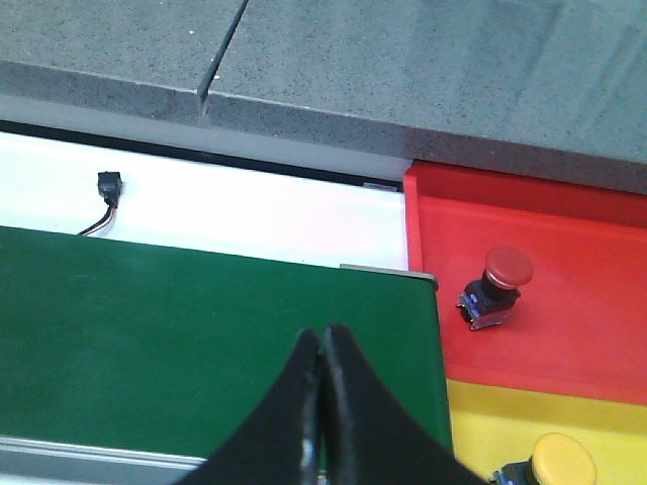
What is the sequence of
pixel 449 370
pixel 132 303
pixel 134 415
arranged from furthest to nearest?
pixel 449 370
pixel 132 303
pixel 134 415

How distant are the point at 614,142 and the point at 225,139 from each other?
0.40 metres

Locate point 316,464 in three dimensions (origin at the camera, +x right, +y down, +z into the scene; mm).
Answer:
(0, 31, 66)

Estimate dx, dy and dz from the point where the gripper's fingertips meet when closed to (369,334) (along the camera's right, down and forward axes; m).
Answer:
(0.031, 0.041, 0.233)

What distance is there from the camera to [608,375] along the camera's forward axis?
42.7cm

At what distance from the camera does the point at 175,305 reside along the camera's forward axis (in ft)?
1.14

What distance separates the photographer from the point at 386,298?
37.2cm

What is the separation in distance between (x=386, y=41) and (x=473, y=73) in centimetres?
10.8

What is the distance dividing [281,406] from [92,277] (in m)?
0.31

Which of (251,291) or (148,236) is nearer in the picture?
(251,291)

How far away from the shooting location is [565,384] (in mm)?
384

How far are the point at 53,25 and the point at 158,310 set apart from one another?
1.190 feet

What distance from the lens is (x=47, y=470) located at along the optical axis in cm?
31.3

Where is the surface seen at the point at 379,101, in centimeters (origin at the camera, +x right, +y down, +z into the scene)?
(6.0, -13.1, 50.4)

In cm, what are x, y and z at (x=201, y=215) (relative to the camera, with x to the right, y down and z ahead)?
(-11.9, -1.5, 49.8)

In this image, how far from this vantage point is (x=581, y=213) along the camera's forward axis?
551 mm

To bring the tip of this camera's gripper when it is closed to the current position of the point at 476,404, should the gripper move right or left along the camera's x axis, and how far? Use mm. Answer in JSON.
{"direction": "right", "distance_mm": 117}

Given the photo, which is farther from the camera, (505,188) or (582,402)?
(505,188)

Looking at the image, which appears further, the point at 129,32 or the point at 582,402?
the point at 129,32

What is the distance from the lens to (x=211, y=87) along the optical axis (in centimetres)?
48.4

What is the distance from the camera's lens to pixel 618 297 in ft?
1.61

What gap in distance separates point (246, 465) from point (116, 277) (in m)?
0.32

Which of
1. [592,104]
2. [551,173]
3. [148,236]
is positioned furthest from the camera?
[592,104]

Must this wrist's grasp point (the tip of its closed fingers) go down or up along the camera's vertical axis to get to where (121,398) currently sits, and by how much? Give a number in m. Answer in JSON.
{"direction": "down", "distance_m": 0.068}

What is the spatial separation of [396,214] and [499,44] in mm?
270

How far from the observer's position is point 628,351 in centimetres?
44.8

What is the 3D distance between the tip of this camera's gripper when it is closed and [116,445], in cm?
22.3
